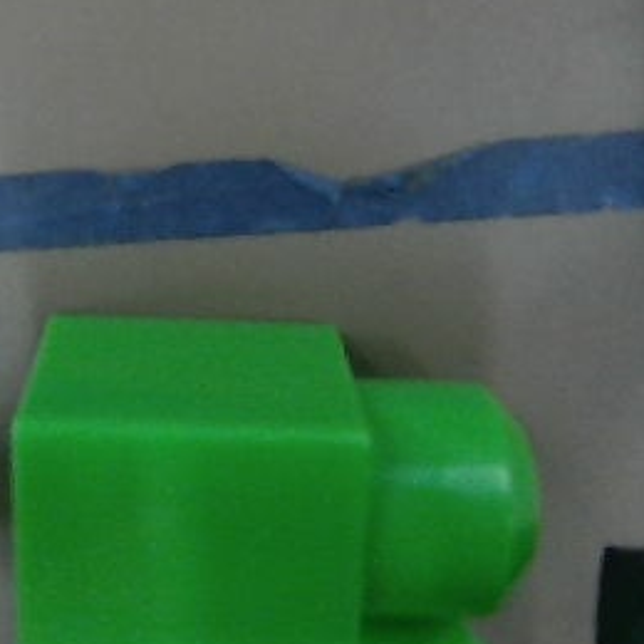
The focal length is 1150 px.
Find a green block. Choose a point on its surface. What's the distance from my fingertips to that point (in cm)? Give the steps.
Where the fingertips would meet: pixel (245, 580), depth ≈ 16.0 cm
Green block: pixel (231, 548), depth ≈ 12.1 cm
Ahead = object depth - fingertip depth = 12.1 - 16.0 = -3.9 cm
Right of the fingertips ≈ -0.4 cm
Down from the fingertips ≈ -1.7 cm
Straight-line distance = √(ahead² + right² + down²) = √((-3.9)² + (-0.4)² + (-1.7)²) = 4.3 cm
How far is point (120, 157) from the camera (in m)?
0.145
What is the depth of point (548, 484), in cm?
15.2
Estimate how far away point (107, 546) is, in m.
0.122
